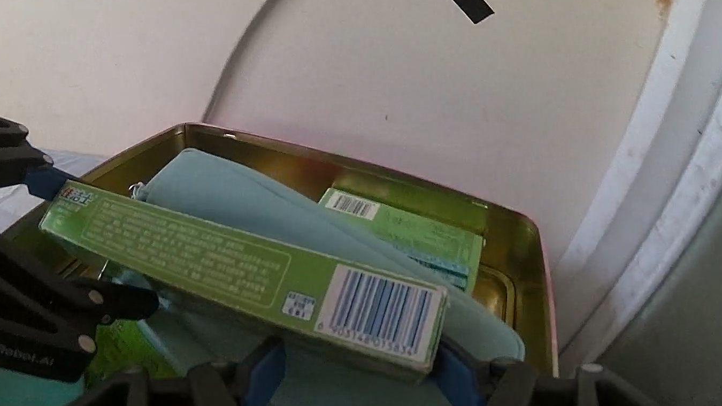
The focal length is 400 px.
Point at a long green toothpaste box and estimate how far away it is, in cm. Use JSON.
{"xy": [373, 327], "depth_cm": 11.0}
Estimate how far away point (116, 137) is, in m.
0.317
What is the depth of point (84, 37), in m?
0.251
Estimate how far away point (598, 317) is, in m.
0.325
